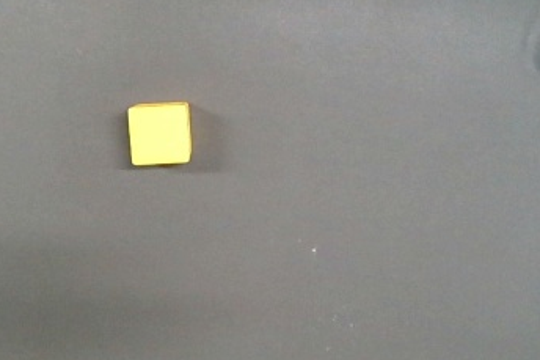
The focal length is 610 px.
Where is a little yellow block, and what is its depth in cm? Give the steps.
Location: (157, 124)
Edge pixels: (158, 102), (162, 164)
Size in the image = √((162 - 158)² + (164 - 102)²) = 62 px
Real size ≈ 5.1 cm
Depth = focal length · real size / size in the image = 610 · 5.1 / 62 = 50.2 cm
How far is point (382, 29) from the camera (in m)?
0.549
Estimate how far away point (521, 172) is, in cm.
56.7
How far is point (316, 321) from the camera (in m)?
0.595
